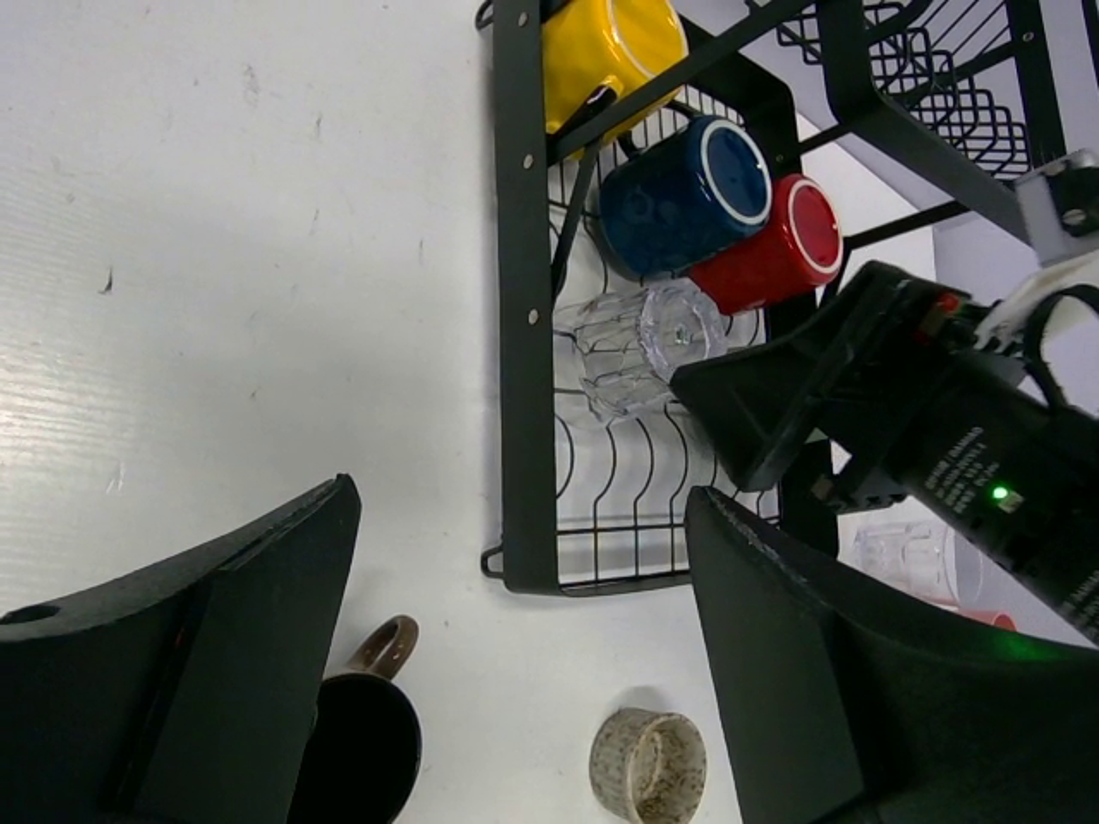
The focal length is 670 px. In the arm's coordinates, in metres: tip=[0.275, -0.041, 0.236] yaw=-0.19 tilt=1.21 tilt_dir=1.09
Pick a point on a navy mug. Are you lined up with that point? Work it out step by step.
Navy mug: pixel (677, 205)
Going straight down, the gripper lands at: (248, 533)
Error right in the picture ≈ 0.211 m
Error up in the picture ≈ 0.212 m
Picture right, in the arm's axes = (cos(yaw), sin(yaw)) = (cos(-0.19), sin(-0.19)) = (0.982, -0.189)
Picture up, in the arm's axes = (-sin(yaw), cos(yaw)) = (0.189, 0.982)
Move = error right × picture right + error up × picture up = 0.211 × (0.982, -0.189) + 0.212 × (0.189, 0.982) = (0.247, 0.168) m
Target = tip + move = (0.275, -0.041) + (0.247, 0.168) = (0.522, 0.127) m
Length of the move = √(0.247² + 0.168²) = 0.299 m
Lined up (within 0.02 m)? 0.299 ≥ 0.02, so no
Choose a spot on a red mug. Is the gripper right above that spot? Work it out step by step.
Red mug: pixel (795, 253)
Going straight down, the gripper lands at: (248, 533)
Error right in the picture ≈ 0.307 m
Error up in the picture ≈ 0.201 m
Picture right, in the arm's axes = (cos(yaw), sin(yaw)) = (cos(-0.19), sin(-0.19)) = (0.982, -0.189)
Picture up, in the arm's axes = (-sin(yaw), cos(yaw)) = (0.189, 0.982)
Move = error right × picture right + error up × picture up = 0.307 × (0.982, -0.189) + 0.201 × (0.189, 0.982) = (0.339, 0.139) m
Target = tip + move = (0.275, -0.041) + (0.339, 0.139) = (0.614, 0.098) m
Length of the move = √(0.339² + 0.139²) = 0.366 m
Lined up (within 0.02 m)? 0.366 ≥ 0.02, so no
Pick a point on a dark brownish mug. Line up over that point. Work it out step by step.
Dark brownish mug: pixel (361, 763)
Going straight down, the gripper lands at: (248, 533)
Error right in the picture ≈ 0.040 m
Error up in the picture ≈ -0.095 m
Picture right, in the arm's axes = (cos(yaw), sin(yaw)) = (cos(-0.19), sin(-0.19)) = (0.982, -0.189)
Picture up, in the arm's axes = (-sin(yaw), cos(yaw)) = (0.189, 0.982)
Move = error right × picture right + error up × picture up = 0.040 × (0.982, -0.189) + (-0.095) × (0.189, 0.982) = (0.021, -0.101) m
Target = tip + move = (0.275, -0.041) + (0.021, -0.101) = (0.296, -0.142) m
Length of the move = √(0.021² + (-0.101)²) = 0.103 m
Lined up before the move (within 0.02 m)? 0.103 ≥ 0.02, so no
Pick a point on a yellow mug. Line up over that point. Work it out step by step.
Yellow mug: pixel (601, 43)
Going straight down, the gripper lands at: (248, 533)
Error right in the picture ≈ 0.129 m
Error up in the picture ≈ 0.272 m
Picture right, in the arm's axes = (cos(yaw), sin(yaw)) = (cos(-0.19), sin(-0.19)) = (0.982, -0.189)
Picture up, in the arm's axes = (-sin(yaw), cos(yaw)) = (0.189, 0.982)
Move = error right × picture right + error up × picture up = 0.129 × (0.982, -0.189) + 0.272 × (0.189, 0.982) = (0.178, 0.243) m
Target = tip + move = (0.275, -0.041) + (0.178, 0.243) = (0.453, 0.202) m
Length of the move = √(0.178² + 0.243²) = 0.301 m
Lined up before the move (within 0.02 m)? 0.301 ≥ 0.02, so no
